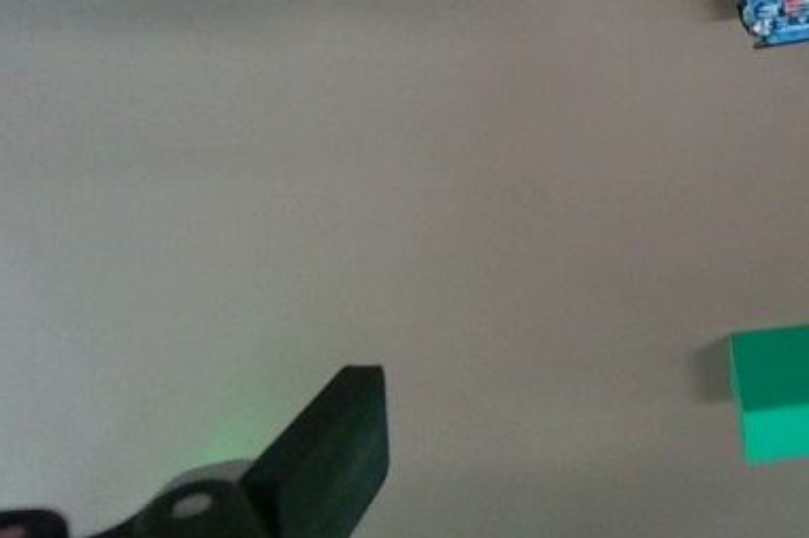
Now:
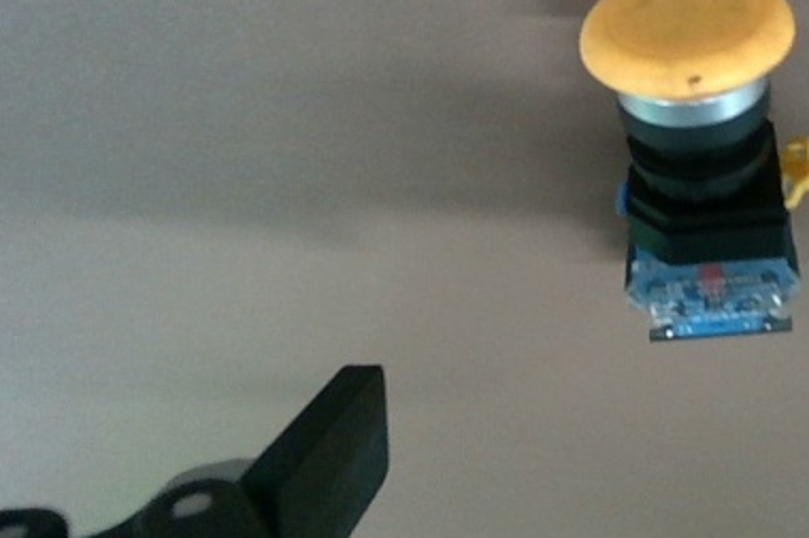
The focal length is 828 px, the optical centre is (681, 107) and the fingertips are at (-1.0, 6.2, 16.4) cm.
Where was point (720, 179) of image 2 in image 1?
out of view
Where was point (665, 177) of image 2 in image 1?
out of view
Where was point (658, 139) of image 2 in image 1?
out of view
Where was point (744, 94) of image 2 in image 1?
out of view
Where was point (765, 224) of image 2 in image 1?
out of view
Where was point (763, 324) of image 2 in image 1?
out of view
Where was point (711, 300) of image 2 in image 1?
[792, 16]
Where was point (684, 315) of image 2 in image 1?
[776, 28]
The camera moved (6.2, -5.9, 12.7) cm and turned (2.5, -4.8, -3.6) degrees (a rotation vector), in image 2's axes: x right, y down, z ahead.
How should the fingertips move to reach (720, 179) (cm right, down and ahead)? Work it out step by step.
Match in image 1: out of view, so can't triangulate
Depth: about 15.7 cm
Right of the camera = (x - centre x) * depth / focal length = (720 - 681) * 15.7 / 828 = 0.7 cm
Down from the camera = (y - centre y) * depth / focal length = (179 - 107) * 15.7 / 828 = 1.4 cm
From the fingertips = (right, down, depth) - fingertips = (0.7, 1.4, 15.7) - (-1.0, 6.2, 16.4) = (1.7, -4.8, -0.7) cm
Would the fingertips close on that exact spot? no
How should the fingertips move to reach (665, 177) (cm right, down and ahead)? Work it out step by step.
Match in image 1: out of view, so can't triangulate
Depth: about 15.7 cm
Right of the camera = (x - centre x) * depth / focal length = (665 - 681) * 15.7 / 828 = -0.3 cm
Down from the camera = (y - centre y) * depth / focal length = (177 - 107) * 15.7 / 828 = 1.3 cm
From the fingertips = (right, down, depth) - fingertips = (-0.3, 1.3, 15.7) - (-1.0, 6.2, 16.4) = (0.7, -4.9, -0.7) cm
Would the fingertips close on that exact spot? no
